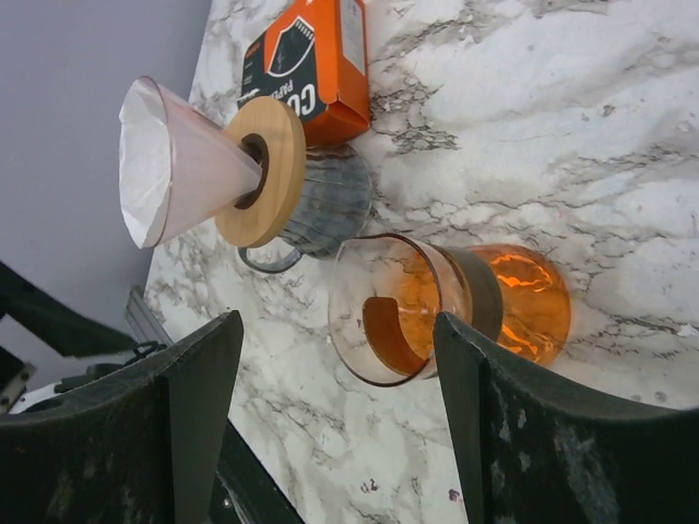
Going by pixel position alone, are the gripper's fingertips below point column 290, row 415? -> no
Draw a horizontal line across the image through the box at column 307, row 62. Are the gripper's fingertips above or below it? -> below
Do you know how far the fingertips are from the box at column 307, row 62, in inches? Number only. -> 12.2
